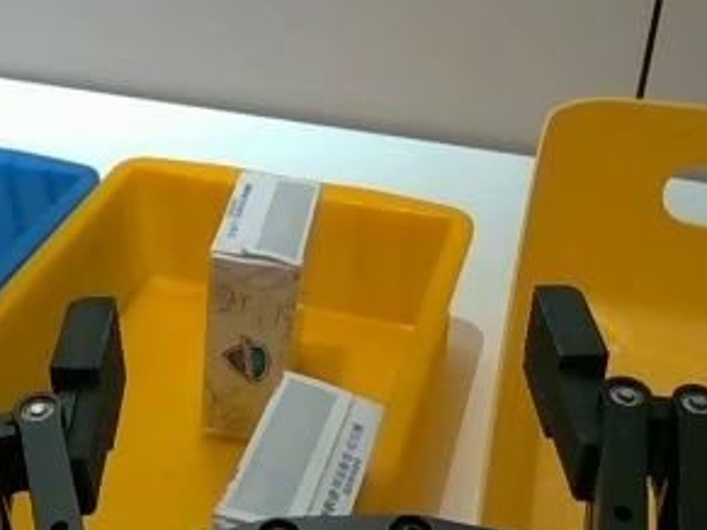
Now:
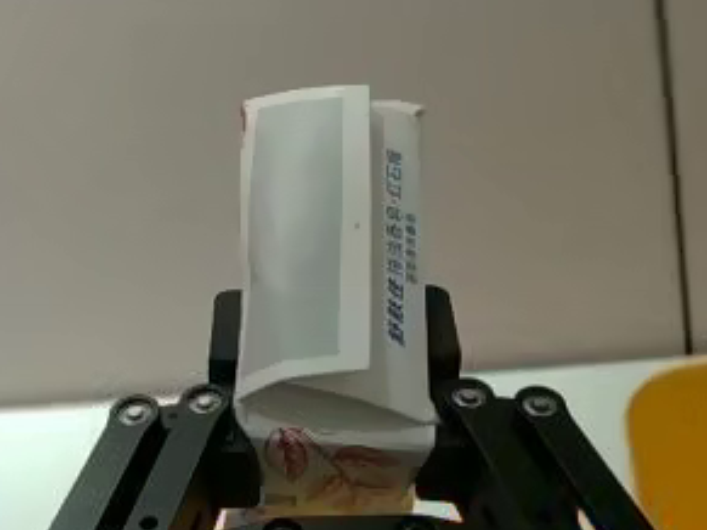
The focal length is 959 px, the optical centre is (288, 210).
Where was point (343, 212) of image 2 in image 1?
out of view
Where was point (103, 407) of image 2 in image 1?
[78, 90]
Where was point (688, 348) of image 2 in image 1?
hidden
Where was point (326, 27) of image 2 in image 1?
out of view
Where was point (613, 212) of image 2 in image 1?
out of view
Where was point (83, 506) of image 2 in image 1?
on the gripper
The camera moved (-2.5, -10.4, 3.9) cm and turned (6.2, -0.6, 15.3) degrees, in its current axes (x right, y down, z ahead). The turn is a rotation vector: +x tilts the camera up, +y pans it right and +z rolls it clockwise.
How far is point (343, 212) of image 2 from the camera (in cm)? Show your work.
Same point in image 1: out of view, so can't triangulate
Depth by eye ≈ 15.6 cm
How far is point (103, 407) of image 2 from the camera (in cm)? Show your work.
Same point in image 1: (78, 90)
Lens distortion: small
Corrected for the turn = (78, 90) rotated by (-6.2, 0.6, -15.3) degrees = (79, 251)
Disparity in y = 251 - 407 = -156 px
Pixels from centre = 251 - 210 = 41 px
Depth = (focal length × move down - pixels from centre × move ahead) / disparity = (959 × (-10.4) - 41 × 3.9) / (-156) = (-9973.6 - 159.9) / (-156) = -10133.5 / (-156) = 65.0 cm
